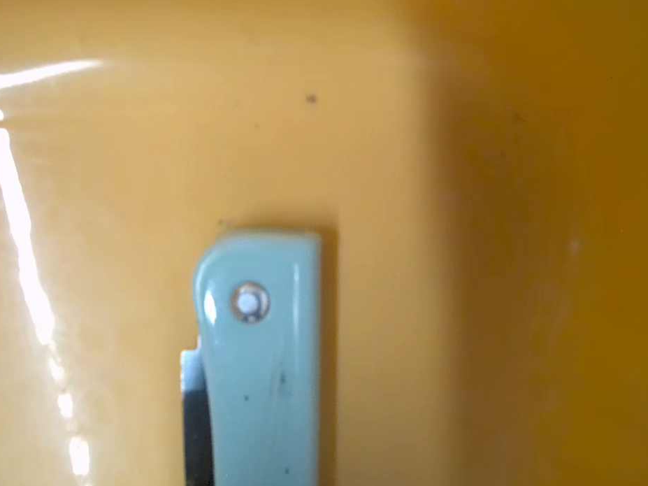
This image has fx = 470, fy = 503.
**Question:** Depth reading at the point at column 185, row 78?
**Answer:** Looks like 7.9 cm.

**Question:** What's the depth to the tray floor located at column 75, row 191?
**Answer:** Depth: 7.8 cm.

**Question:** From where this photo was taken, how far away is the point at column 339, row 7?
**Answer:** Roughly 8.2 cm.

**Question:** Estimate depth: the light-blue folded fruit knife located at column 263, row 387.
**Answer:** Maybe 7.8 cm.

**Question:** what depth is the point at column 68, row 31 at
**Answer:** It's 7.4 cm away.

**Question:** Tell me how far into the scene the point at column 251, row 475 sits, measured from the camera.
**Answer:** About 7.9 cm from the camera.

